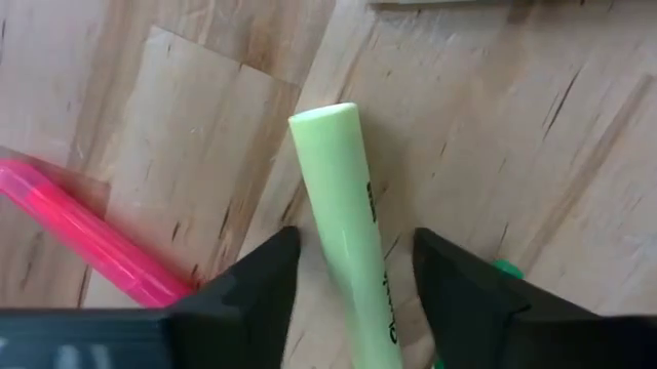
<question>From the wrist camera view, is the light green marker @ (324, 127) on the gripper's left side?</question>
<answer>yes</answer>
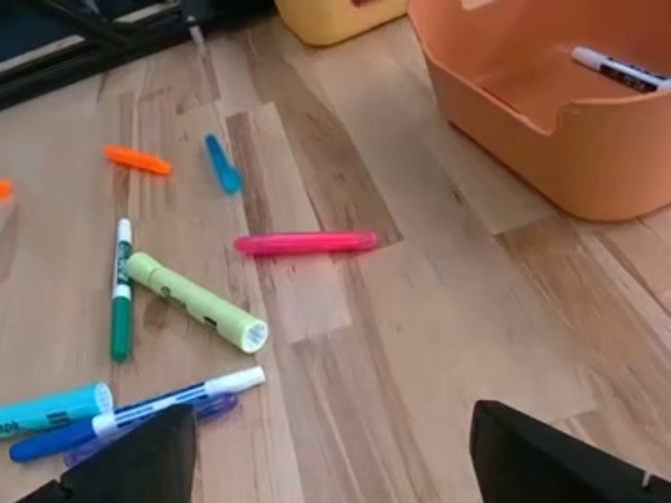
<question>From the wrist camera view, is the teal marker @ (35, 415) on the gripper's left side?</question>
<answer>yes</answer>
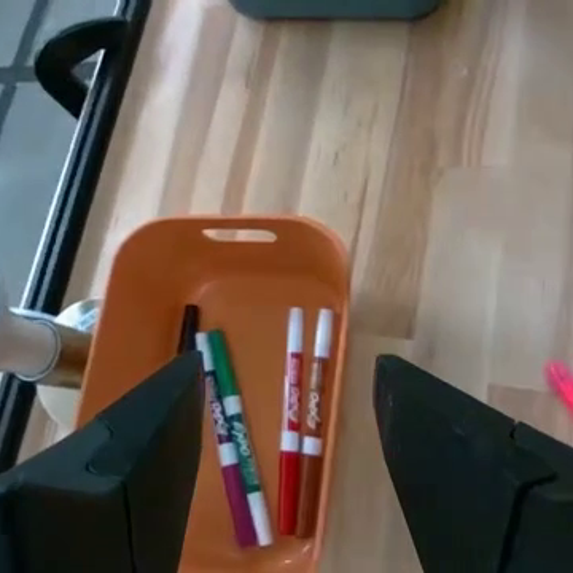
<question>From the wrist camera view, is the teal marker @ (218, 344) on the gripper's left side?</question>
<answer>yes</answer>
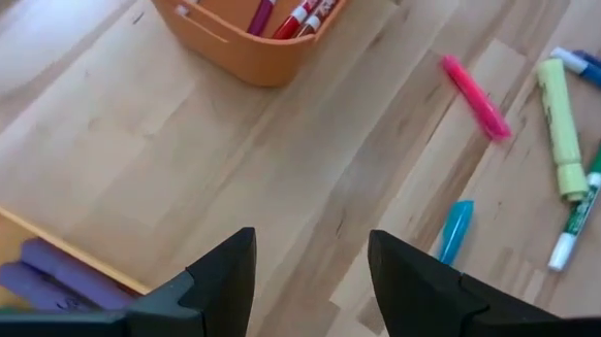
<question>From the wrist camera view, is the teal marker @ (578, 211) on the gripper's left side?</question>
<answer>no</answer>
